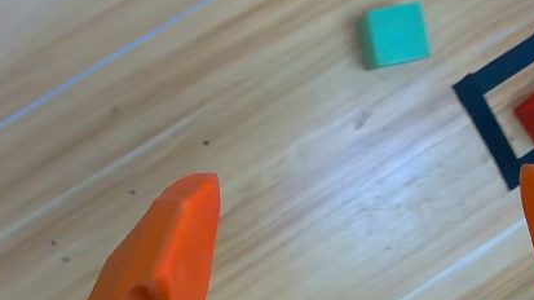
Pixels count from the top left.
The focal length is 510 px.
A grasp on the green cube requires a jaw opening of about 0.05 meters.
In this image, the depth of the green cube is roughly 0.36 meters.
